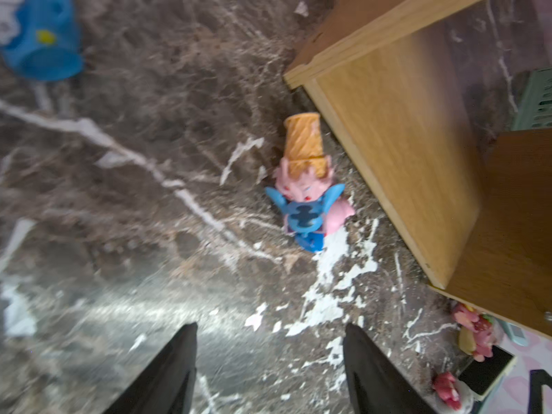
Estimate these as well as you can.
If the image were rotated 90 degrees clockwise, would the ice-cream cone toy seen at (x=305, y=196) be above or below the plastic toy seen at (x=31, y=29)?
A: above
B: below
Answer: B
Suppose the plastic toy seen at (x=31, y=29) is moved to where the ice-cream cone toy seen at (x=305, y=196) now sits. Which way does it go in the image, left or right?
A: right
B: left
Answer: A
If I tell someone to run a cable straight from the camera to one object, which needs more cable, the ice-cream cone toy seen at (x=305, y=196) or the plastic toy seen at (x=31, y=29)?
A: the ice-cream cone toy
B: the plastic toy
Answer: A
